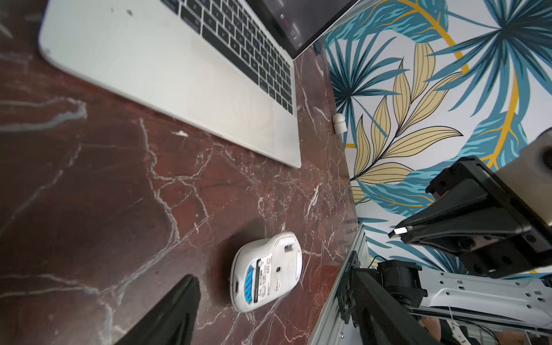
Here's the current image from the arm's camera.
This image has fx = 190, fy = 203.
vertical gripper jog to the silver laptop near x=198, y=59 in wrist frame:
Up: 95 mm
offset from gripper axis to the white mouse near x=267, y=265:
Left: 8 mm, down: 81 mm
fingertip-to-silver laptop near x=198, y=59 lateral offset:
Left: 77 mm
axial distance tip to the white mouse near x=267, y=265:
73 mm
